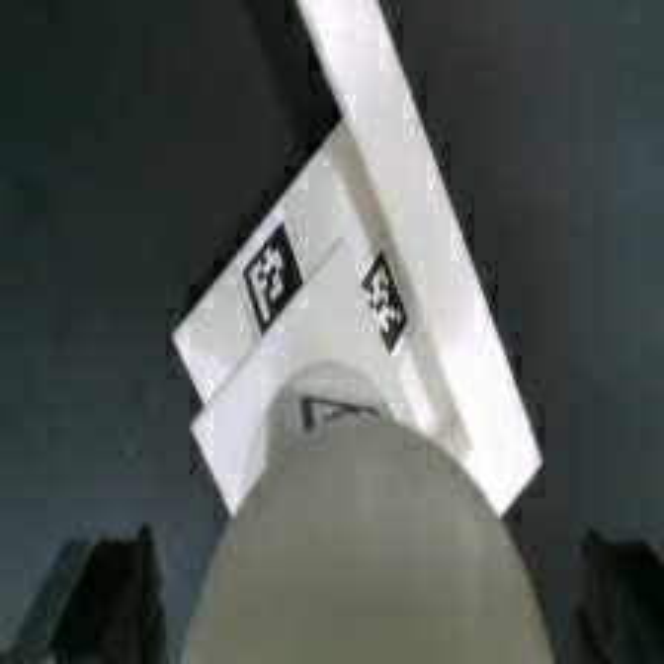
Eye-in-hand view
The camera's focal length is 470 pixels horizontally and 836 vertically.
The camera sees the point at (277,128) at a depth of 19 centimetres.
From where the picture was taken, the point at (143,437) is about 20 centimetres away.
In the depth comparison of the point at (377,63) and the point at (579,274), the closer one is the point at (377,63).
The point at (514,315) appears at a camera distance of 21 centimetres.
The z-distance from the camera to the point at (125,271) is 20 centimetres.
